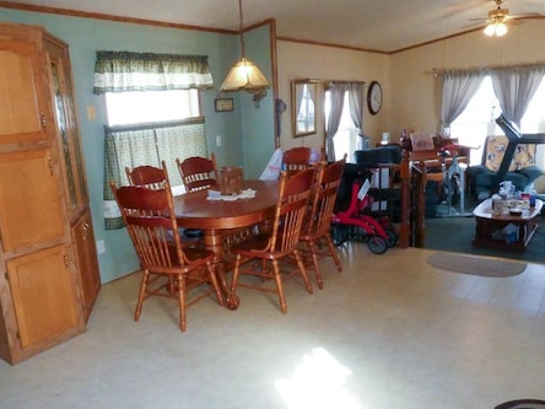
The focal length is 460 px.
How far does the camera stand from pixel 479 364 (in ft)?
8.32

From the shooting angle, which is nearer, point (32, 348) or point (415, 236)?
point (32, 348)

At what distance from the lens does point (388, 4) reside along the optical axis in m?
4.99

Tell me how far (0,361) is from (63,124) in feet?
5.17

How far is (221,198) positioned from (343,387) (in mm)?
1689

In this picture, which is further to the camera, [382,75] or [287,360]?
[382,75]

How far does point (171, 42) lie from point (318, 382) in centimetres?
344

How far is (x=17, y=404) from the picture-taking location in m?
2.22

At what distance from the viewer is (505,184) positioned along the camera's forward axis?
214 inches

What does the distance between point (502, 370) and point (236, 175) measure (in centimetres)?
214

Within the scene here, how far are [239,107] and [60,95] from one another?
2.55m

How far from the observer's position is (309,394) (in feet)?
7.50

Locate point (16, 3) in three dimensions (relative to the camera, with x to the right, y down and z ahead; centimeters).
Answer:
(-181, -143, 312)

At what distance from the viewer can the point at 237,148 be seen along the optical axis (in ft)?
17.5

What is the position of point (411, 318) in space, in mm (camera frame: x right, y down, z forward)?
(913, 758, 3096)

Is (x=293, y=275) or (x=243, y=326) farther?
(x=293, y=275)

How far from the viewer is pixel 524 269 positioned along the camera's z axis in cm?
394

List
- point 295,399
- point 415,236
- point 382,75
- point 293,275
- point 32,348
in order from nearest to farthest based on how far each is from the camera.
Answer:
1. point 295,399
2. point 32,348
3. point 293,275
4. point 415,236
5. point 382,75

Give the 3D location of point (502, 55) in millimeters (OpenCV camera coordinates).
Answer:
(3471, -2251, 7378)

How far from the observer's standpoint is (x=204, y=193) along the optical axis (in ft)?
12.4

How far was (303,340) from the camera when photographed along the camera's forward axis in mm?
2833

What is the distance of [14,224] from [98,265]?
1427mm

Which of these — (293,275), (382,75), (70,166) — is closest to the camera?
(70,166)
